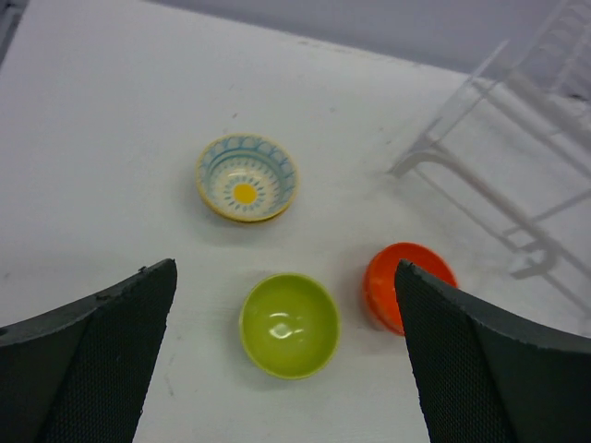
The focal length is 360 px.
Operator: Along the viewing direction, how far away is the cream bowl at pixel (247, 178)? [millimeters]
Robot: 478 mm.
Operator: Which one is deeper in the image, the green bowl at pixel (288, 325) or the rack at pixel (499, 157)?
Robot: The rack.
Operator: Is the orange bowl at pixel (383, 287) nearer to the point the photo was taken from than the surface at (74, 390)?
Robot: No.
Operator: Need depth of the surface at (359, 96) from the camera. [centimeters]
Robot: 62.4 cm.
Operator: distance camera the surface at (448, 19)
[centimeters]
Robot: 65.7 cm.
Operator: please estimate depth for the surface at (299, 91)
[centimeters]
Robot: 59.2 cm.
